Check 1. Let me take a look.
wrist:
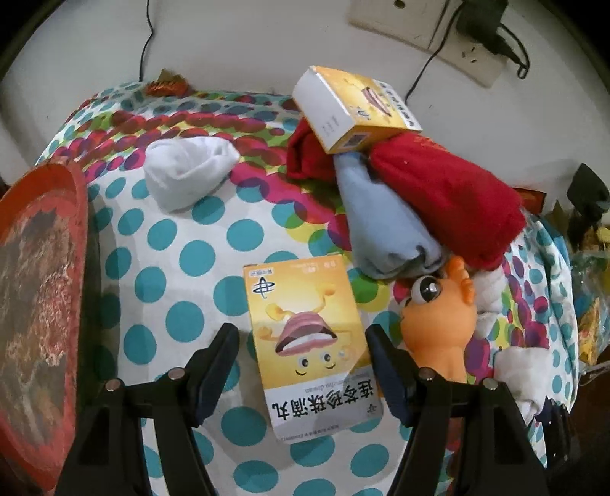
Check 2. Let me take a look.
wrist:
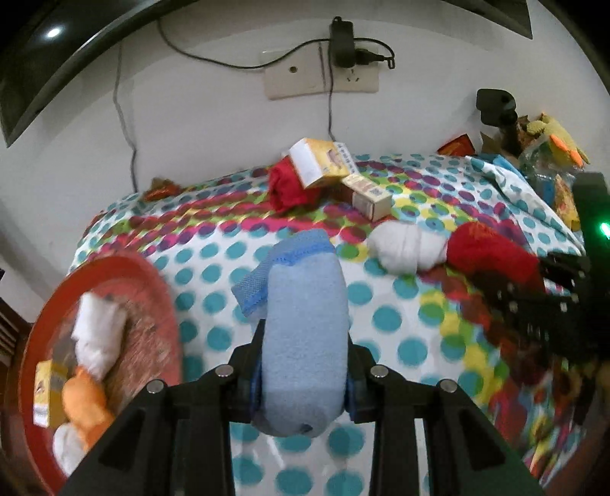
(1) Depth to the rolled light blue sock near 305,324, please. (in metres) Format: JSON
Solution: {"value_m": 0.095}
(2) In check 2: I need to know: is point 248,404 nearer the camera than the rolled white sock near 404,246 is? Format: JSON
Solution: {"value": true}
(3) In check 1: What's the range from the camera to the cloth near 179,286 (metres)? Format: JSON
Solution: {"value_m": 0.128}
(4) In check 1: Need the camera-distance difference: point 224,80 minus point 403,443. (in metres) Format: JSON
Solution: {"value_m": 0.117}
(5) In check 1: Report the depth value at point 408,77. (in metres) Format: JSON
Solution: {"value_m": 0.174}
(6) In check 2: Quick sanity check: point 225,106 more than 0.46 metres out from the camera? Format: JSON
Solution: {"value": false}
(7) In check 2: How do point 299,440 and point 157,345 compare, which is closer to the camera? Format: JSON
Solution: {"value": "point 299,440"}
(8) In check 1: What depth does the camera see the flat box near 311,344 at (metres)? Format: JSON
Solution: {"value_m": 0.097}
